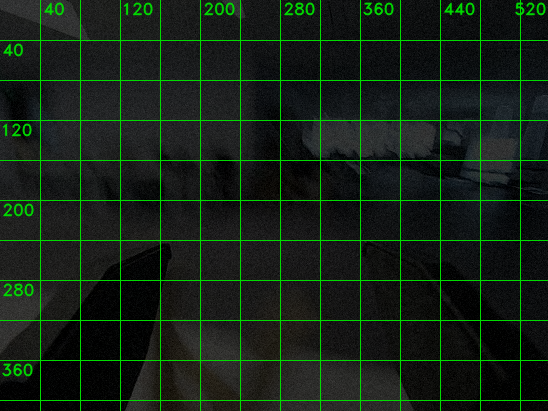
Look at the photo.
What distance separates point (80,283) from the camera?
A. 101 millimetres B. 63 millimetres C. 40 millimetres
B. 63 millimetres
